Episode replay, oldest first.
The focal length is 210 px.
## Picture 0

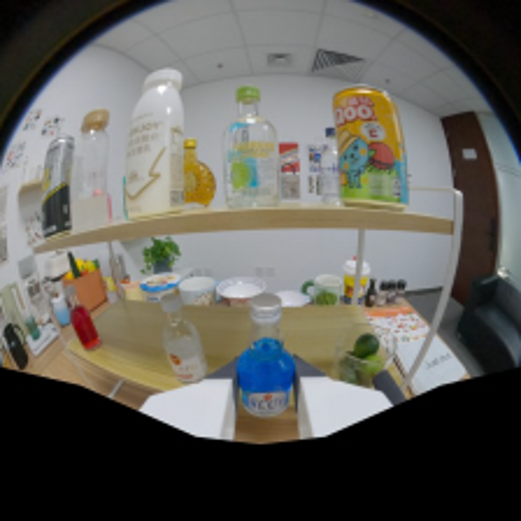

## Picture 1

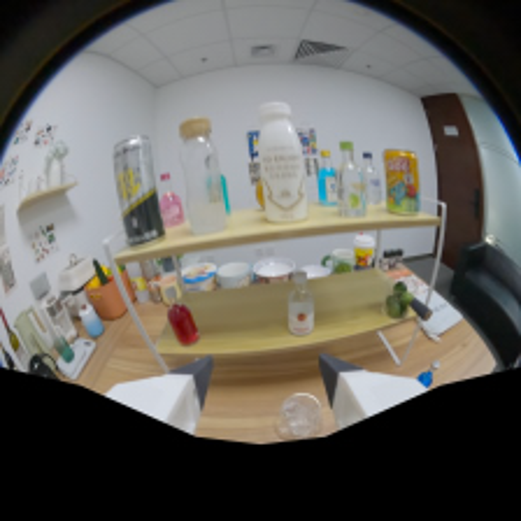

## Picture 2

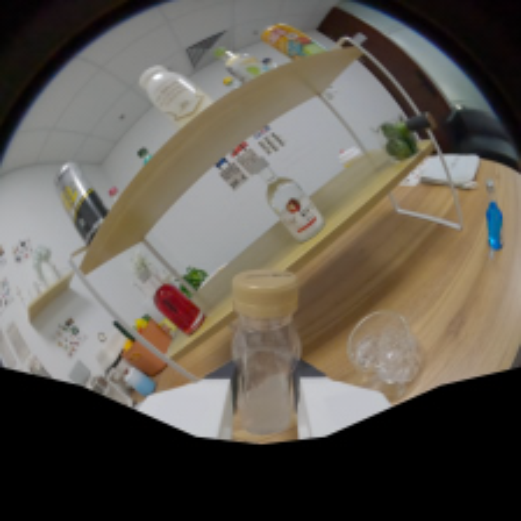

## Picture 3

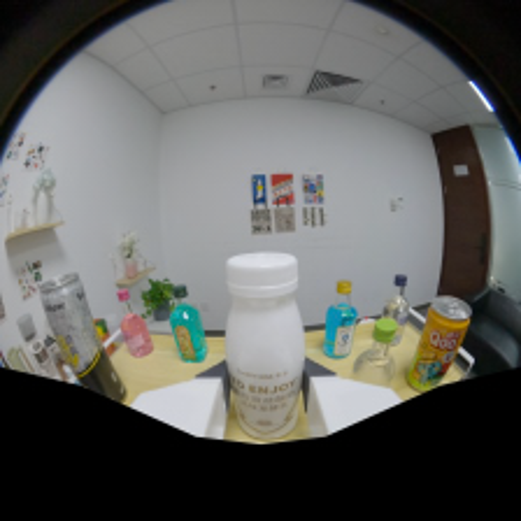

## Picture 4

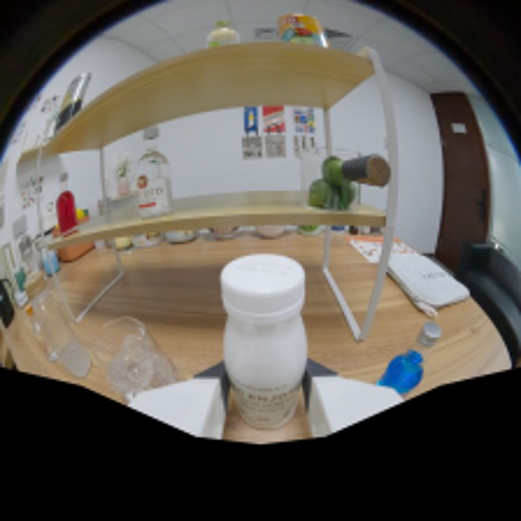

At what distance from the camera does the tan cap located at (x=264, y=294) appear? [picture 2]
8.7 centimetres, roughly.
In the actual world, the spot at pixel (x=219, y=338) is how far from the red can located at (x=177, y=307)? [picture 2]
Approximately 35.5 centimetres.
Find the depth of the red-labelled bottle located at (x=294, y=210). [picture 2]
It's about 19.6 centimetres away.
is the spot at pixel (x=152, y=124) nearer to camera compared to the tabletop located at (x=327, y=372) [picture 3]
no
